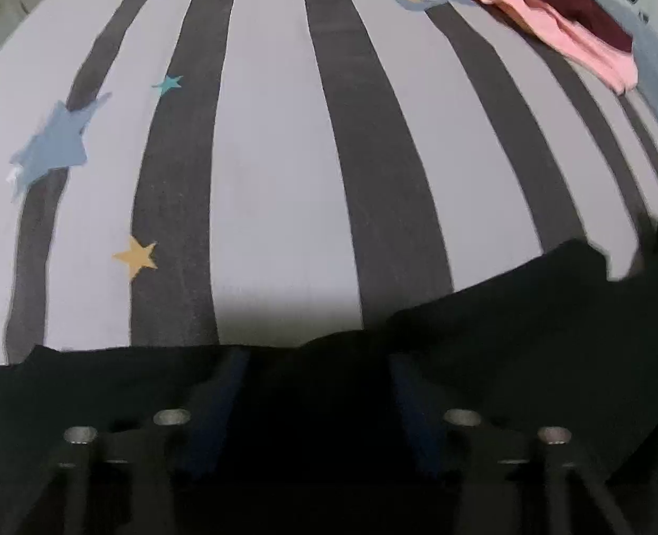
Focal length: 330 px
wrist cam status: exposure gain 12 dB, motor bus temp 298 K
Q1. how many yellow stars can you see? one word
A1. one

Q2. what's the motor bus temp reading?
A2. 298 K

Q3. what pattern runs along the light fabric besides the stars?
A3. dark grey stripes

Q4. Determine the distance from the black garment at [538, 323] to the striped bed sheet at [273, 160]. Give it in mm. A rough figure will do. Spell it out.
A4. One hundred fifty-two millimetres

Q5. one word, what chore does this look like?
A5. laundry

